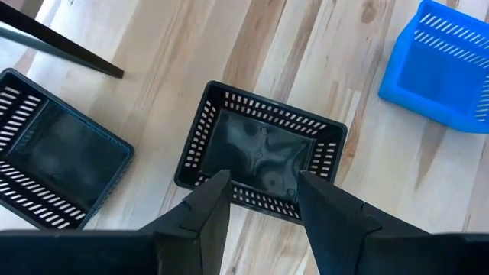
Need to align with the blue basket at (435, 82): what's my horizontal and vertical correction? Report lengths in millimeters. Use a full sentence.
=> Lining up the fingers on the blue basket at (435, 82) means moving them 244 mm right and 15 mm up.
How far is the black basket at (255, 137) from the end of the gripper fingers? Report lengths in millimeters. Use a full sentence.
=> The gap from the gripper tips to the black basket at (255, 137) is around 202 mm.
Looking down the gripper's axis, how far ahead of the tips is the blue basket at (435, 82)? Report lengths in millimeters. Use a full sentence.
=> The blue basket at (435, 82) lies ahead of the gripper tips, along the gripper axis, by 240 mm.
